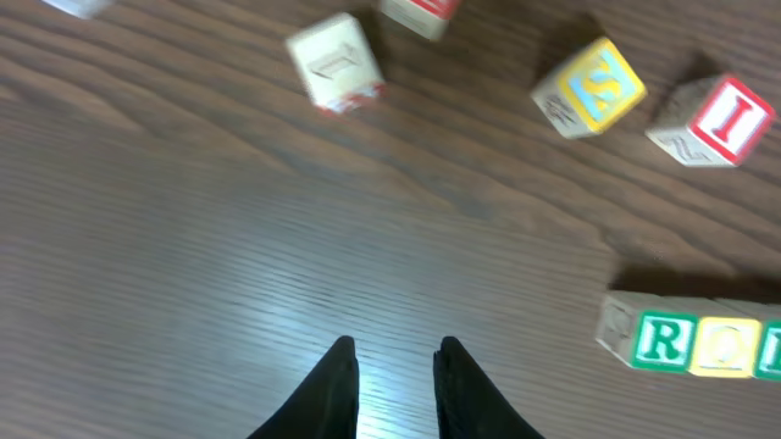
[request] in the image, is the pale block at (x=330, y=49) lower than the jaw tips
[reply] No.
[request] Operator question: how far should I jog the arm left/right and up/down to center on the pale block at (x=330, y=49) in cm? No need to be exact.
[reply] 3 left; 6 up
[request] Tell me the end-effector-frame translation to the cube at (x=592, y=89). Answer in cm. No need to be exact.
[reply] 9 right; 5 up; 11 forward
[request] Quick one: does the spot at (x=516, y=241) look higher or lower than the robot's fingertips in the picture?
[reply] Higher.
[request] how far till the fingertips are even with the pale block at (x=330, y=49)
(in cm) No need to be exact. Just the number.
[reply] 11
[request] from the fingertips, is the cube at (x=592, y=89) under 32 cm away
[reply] Yes.
